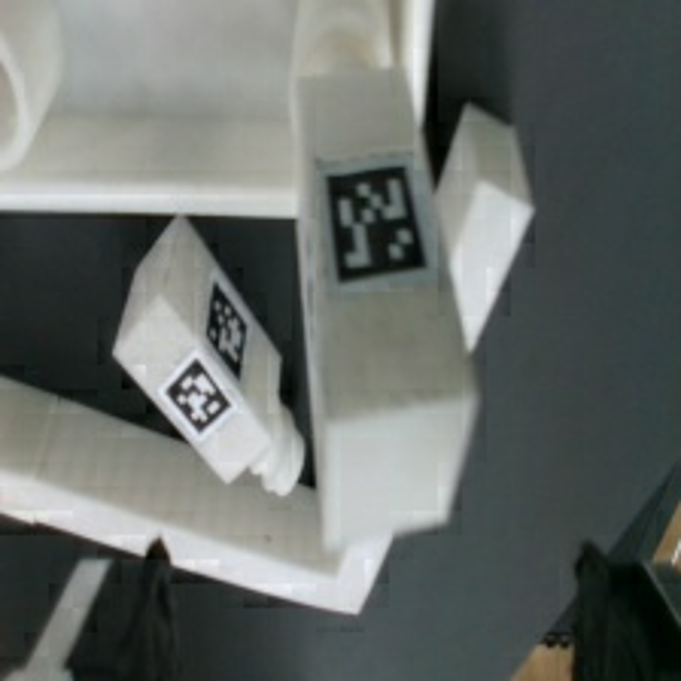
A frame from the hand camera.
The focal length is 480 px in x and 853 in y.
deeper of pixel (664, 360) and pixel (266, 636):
pixel (266, 636)
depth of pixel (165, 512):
24.2cm
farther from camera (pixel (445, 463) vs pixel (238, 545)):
pixel (238, 545)
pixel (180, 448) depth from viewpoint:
25.8cm
